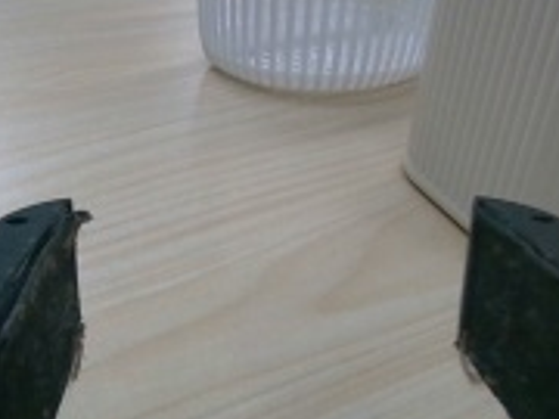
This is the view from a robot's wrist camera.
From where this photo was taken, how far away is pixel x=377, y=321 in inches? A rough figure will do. 8 inches
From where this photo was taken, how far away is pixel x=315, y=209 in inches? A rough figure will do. 9 inches
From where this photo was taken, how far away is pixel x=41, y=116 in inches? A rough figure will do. 11 inches
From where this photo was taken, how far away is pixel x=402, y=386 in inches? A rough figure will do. 7 inches
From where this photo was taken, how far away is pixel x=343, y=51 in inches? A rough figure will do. 12 inches
